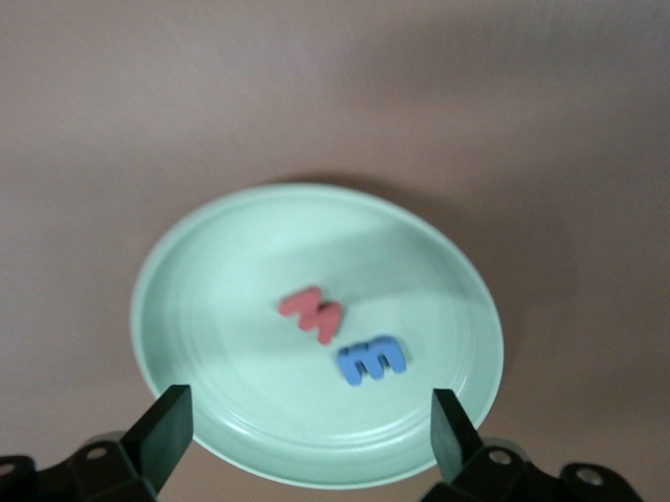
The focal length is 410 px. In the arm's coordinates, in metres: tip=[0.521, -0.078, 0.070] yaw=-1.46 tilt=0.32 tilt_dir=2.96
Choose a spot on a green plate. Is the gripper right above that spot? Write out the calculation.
Green plate: at (209, 313)
Where the gripper would land: (330, 321)
Error right in the image ≈ -0.073 m
Error up in the image ≈ -0.001 m
Image right, in the arm's axes = (cos(yaw), sin(yaw)) = (cos(-1.46), sin(-1.46)) = (0.111, -0.994)
Image up, in the arm's axes = (-sin(yaw), cos(yaw)) = (0.994, 0.111)
Move = error right × image right + error up × image up = -0.073 × (0.111, -0.994) + (-0.001) × (0.994, 0.111) = (-0.009, 0.072) m
New position = tip + move = (0.521, -0.078) + (-0.009, 0.072) = (0.512, -0.006) m
Distance to move = √((-0.009)² + 0.072²) = 0.073 m
Lined up (within 0.02 m)? 0.073 ≥ 0.02, so no
